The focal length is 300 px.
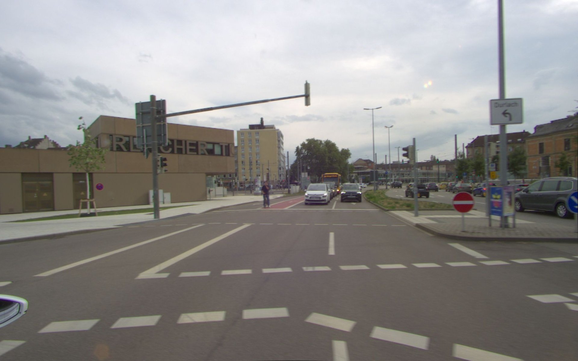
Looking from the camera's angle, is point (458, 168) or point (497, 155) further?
point (458, 168)

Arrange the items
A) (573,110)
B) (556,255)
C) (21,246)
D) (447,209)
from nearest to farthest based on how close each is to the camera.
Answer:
(556,255) → (21,246) → (447,209) → (573,110)

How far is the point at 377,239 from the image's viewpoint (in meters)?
8.27

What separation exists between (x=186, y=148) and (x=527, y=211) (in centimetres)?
2746

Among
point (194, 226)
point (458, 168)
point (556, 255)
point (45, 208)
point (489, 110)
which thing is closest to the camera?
point (556, 255)

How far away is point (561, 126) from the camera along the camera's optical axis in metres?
65.0

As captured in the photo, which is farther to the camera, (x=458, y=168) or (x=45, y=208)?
(x=458, y=168)

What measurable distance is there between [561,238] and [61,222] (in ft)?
61.2

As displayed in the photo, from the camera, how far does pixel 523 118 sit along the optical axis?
351 inches

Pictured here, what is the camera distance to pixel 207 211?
1914 cm

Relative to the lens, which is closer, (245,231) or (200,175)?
(245,231)

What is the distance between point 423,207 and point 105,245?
16.6 metres

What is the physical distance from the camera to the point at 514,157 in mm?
31097

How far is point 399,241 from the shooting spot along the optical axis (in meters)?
7.94

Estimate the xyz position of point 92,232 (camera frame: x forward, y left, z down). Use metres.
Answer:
(10.71, 7.12, 1.62)

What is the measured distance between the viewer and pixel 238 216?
14.3 m

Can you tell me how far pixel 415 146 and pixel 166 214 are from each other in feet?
45.8

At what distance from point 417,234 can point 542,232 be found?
10.8ft

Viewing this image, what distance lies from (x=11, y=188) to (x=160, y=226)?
1780 centimetres

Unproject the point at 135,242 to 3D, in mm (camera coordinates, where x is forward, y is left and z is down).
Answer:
(7988, 4150, 1464)

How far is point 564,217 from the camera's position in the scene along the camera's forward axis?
12.9m

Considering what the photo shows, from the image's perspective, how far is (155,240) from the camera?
8130 millimetres

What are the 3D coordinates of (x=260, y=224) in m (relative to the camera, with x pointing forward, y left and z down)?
(11.35, 1.09, 1.42)
